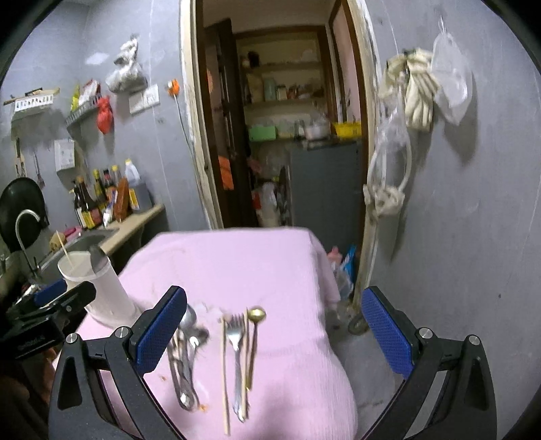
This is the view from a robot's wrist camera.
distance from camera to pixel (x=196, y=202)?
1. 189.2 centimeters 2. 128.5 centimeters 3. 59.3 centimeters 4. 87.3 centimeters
4
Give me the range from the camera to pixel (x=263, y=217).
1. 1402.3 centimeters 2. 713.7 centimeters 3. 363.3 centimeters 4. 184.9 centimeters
4
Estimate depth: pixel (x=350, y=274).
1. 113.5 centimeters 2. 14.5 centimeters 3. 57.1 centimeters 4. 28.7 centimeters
1
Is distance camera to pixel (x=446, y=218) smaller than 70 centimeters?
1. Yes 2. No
1
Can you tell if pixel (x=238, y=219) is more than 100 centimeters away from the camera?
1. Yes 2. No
1
